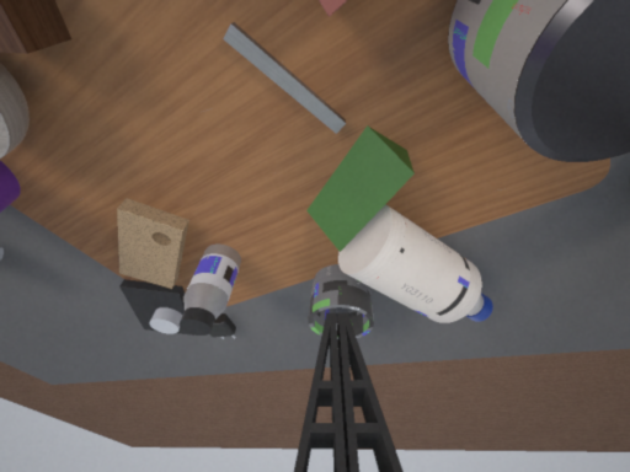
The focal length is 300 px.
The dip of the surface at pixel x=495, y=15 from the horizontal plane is 90 degrees.
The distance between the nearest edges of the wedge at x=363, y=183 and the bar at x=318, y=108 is 17 millimeters.
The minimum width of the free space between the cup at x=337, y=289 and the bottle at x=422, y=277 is 26 millimeters.
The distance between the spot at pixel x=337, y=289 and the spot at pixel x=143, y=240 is 210 millimeters.
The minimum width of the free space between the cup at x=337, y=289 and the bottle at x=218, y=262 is 86 millimeters.
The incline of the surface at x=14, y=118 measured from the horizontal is 86 degrees.
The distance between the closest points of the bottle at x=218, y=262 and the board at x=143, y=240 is 23 millimeters.
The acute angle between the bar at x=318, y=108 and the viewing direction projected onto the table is 55 degrees.
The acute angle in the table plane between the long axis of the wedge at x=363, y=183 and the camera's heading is 25 degrees.
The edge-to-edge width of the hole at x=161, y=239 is 19 millimeters.
